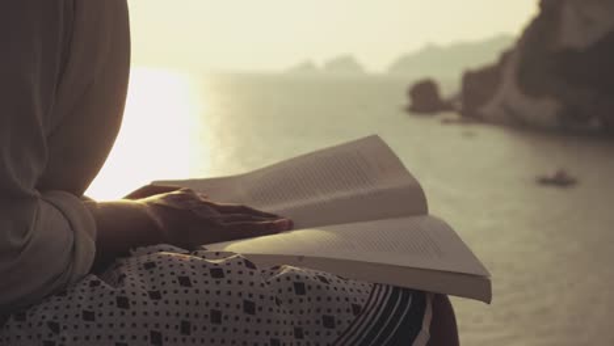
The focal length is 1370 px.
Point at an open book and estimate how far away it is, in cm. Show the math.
Position in the image: (350, 220)
Edge pixels: (159, 181), (484, 268)
Size in pixels = √((484 − 159)² + (268 − 181)²) = 336 px
True size ≈ 25.0 cm
Distance from the camera = focal length × true size ÷ size in pixels = 1370 × 25.0 ÷ 336 = 101.9 cm
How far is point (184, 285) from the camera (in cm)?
91.4
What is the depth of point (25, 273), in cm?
89.8
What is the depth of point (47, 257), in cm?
90.0
